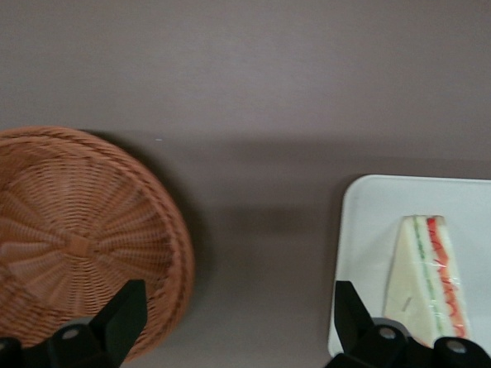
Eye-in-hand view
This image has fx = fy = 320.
The sideways correction needed to align the end effector with the sandwich near <426, 277> is 18.7cm to the right.
Along the gripper's pointing direction, the reddish-brown wicker basket near <74, 236> lies ahead of the fingertips by 22.3cm.
The side of the gripper that the reddish-brown wicker basket near <74, 236> is on is the left.
